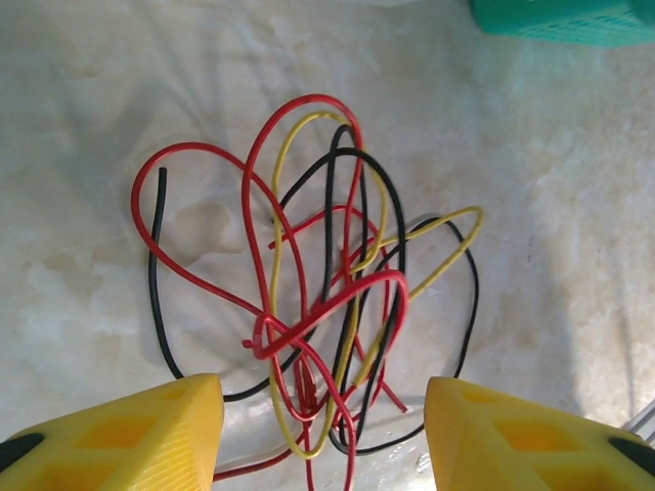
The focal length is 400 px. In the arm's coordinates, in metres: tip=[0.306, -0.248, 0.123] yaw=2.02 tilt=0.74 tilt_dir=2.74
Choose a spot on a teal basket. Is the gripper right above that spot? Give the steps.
Teal basket: pixel (595, 23)
Spot straight below the gripper: (189, 323)
Gap right in the picture ≈ 0.214 m
Gap up in the picture ≈ 0.171 m
Picture right, in the arm's axes = (cos(yaw), sin(yaw)) = (cos(2.02), sin(2.02)) = (-0.434, 0.901)
Picture up, in the arm's axes = (-sin(yaw), cos(yaw)) = (-0.901, -0.434)
Move = gap right × picture right + gap up × picture up = 0.214 × (-0.434, 0.901) + 0.171 × (-0.901, -0.434) = (-0.247, 0.119) m
Target = tip + move = (0.306, -0.248) + (-0.247, 0.119) = (0.059, -0.129) m
Distance to move = √((-0.247)² + 0.119²) = 0.274 m
Lined up (within 0.02 m)? 0.274 ≥ 0.02, so no
